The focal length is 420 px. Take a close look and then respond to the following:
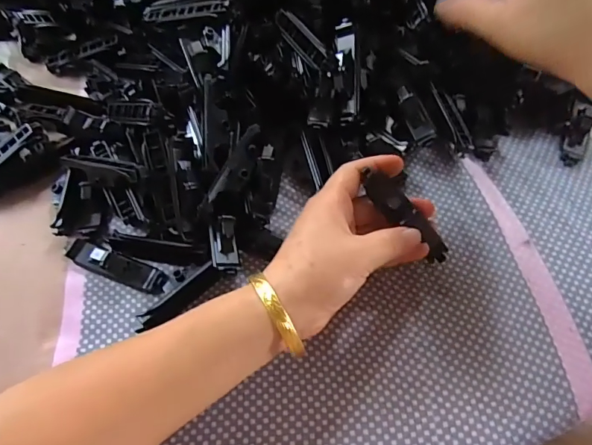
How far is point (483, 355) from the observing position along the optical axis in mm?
267

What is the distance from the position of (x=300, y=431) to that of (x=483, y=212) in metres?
0.204

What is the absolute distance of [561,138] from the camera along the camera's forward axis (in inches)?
13.76

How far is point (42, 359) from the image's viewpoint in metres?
0.268

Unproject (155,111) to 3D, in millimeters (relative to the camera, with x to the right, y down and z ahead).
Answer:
(-105, -82, 311)

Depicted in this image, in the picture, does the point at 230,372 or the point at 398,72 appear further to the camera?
the point at 398,72

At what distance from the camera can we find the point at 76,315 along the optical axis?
28.8 centimetres

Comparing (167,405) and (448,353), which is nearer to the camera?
(167,405)

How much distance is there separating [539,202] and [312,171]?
0.176 meters

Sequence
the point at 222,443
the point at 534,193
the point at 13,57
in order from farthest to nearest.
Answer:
the point at 13,57, the point at 534,193, the point at 222,443

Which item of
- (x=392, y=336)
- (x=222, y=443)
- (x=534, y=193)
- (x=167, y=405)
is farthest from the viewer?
(x=534, y=193)

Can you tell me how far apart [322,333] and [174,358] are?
10.1cm

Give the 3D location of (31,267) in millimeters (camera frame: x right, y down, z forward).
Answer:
(-191, 33, 302)

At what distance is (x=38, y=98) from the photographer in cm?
37.2

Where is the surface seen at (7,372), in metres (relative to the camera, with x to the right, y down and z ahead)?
(-0.183, 0.095, 0.265)

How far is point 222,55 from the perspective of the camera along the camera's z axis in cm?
32.0

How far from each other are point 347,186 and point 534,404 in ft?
0.572

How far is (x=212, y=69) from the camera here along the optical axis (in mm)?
317

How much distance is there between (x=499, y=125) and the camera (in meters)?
0.345

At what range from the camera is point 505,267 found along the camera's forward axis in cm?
29.8

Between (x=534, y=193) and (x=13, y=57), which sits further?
(x=13, y=57)

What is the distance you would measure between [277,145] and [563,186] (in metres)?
0.227

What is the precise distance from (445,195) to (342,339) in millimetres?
141
